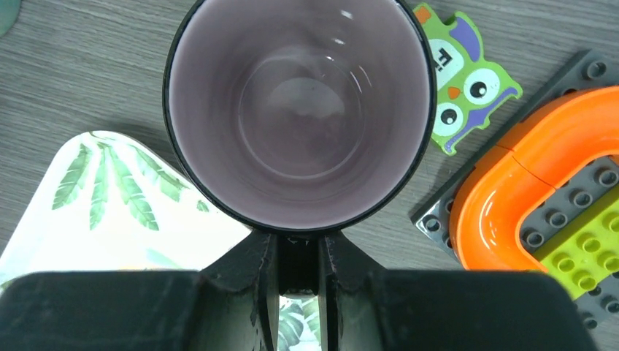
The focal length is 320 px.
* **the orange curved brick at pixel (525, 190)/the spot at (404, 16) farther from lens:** The orange curved brick at pixel (525, 190).
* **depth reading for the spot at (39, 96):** 8 in.
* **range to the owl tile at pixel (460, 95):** 6 in.
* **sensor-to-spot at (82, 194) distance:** 9 in.
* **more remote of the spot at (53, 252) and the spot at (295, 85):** The spot at (53, 252).
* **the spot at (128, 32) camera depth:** 8 in.
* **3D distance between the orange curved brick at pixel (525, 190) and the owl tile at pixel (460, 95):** 2 in.
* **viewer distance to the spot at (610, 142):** 6 in.
